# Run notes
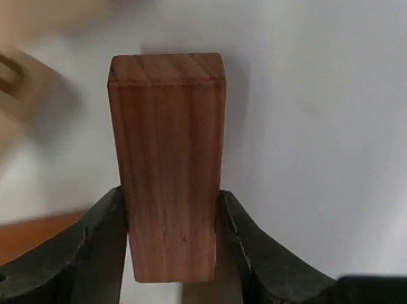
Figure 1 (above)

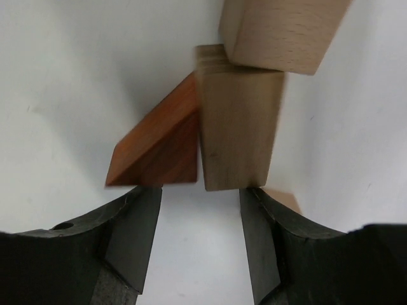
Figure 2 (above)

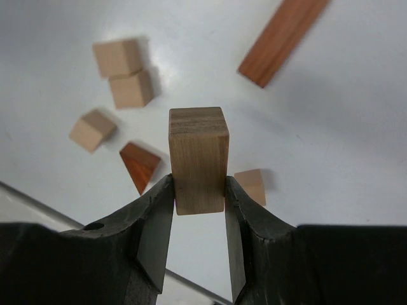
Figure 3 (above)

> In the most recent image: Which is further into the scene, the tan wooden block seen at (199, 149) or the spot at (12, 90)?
For the tan wooden block seen at (199, 149) versus the spot at (12, 90), the deeper object is the spot at (12, 90).
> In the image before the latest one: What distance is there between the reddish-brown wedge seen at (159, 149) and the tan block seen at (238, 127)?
distance from the reddish-brown wedge seen at (159, 149) to the tan block seen at (238, 127) is roughly 0.034 m
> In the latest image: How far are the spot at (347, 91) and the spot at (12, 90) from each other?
The spot at (347, 91) and the spot at (12, 90) are 0.358 m apart.
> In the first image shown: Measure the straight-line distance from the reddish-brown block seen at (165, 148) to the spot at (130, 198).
As the crow flies, the reddish-brown block seen at (165, 148) to the spot at (130, 198) is 0.023 m.
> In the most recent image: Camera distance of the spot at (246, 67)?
From the lens, the spot at (246, 67) is about 0.224 m away.
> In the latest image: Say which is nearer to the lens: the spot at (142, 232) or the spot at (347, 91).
Of the spot at (142, 232) and the spot at (347, 91), the shallower in depth is the spot at (142, 232).
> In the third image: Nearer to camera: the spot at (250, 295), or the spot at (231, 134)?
Of the spot at (231, 134) and the spot at (250, 295), the one nearer the lens is the spot at (250, 295).
